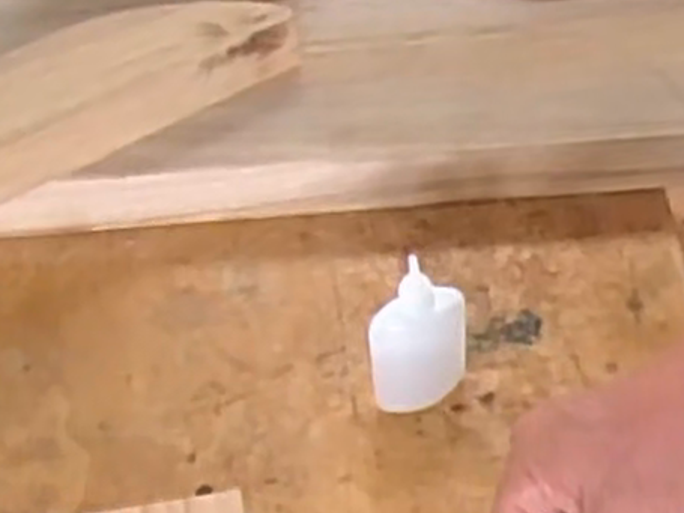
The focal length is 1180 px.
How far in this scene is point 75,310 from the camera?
648mm

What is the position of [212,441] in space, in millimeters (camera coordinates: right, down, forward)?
(-66, 95, 603)

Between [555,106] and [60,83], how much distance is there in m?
0.27

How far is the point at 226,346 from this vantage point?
24.84 inches

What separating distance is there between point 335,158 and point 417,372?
5.39 inches

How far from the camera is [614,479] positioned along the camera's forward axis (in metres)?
0.40

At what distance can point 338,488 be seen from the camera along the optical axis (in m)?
0.58

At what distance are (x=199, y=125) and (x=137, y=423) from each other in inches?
6.72

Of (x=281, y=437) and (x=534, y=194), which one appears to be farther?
(x=534, y=194)

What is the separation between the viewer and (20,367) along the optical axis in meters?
0.63

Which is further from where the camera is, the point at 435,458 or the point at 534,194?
the point at 534,194

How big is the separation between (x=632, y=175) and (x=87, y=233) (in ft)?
1.02

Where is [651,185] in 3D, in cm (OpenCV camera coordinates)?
(17.5, -4.0, 67.7)

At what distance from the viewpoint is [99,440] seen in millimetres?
604

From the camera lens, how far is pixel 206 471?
0.59 meters

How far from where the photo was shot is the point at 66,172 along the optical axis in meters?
0.64

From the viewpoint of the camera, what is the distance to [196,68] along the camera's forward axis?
0.64 metres

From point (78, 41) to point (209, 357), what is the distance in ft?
0.62

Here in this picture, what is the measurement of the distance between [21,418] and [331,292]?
0.18m

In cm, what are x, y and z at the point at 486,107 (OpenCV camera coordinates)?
(8.0, -8.2, 65.7)
